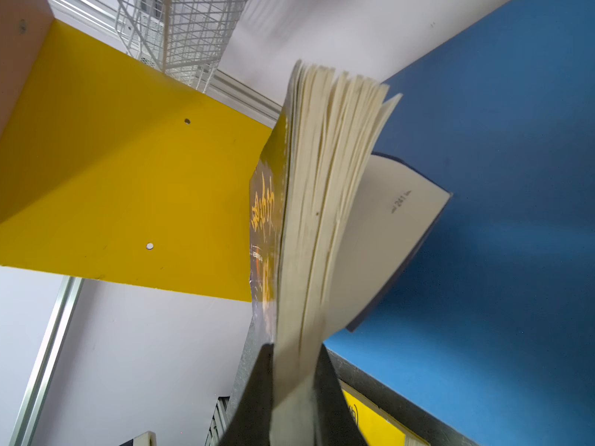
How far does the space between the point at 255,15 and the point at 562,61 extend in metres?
0.405

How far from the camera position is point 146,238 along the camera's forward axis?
24.4cm

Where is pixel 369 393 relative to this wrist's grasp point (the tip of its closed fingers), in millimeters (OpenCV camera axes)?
(90, 146, 216)

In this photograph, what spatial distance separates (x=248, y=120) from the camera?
0.302 meters

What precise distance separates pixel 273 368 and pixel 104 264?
22.8 cm

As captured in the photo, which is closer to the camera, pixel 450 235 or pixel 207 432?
pixel 450 235

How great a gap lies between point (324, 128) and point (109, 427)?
0.780 metres

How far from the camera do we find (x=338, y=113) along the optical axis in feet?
0.234

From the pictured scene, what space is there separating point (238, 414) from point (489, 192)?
0.132 meters

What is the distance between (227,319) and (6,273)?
1.431 feet

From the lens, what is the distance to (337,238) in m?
0.077

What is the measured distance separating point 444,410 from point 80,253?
11.16 inches

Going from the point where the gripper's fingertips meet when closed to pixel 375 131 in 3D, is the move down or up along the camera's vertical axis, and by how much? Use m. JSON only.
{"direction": "up", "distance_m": 0.073}

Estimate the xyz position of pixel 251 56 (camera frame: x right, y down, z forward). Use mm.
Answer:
(-89, -305, 475)

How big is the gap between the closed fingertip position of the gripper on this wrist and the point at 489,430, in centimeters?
8.2

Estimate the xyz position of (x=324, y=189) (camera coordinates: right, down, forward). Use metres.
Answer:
(0.008, -0.010, 0.075)

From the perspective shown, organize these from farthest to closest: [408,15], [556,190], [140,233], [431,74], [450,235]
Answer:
[408,15], [140,233], [431,74], [450,235], [556,190]

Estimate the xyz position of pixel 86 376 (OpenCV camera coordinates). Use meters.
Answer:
(-0.444, 0.302, 0.522)

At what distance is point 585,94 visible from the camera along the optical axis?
0.323 ft

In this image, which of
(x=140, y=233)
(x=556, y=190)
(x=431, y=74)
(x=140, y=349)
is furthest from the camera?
(x=140, y=349)

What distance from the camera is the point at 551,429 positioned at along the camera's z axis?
88mm

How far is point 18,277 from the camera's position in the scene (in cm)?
46.1

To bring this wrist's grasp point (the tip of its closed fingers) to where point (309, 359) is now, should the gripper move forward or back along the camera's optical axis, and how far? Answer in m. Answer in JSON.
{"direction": "back", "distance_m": 0.018}

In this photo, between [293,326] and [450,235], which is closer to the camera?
[293,326]

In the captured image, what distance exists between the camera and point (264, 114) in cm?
62.3

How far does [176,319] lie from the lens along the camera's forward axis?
1.940 ft

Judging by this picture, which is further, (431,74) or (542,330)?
(431,74)
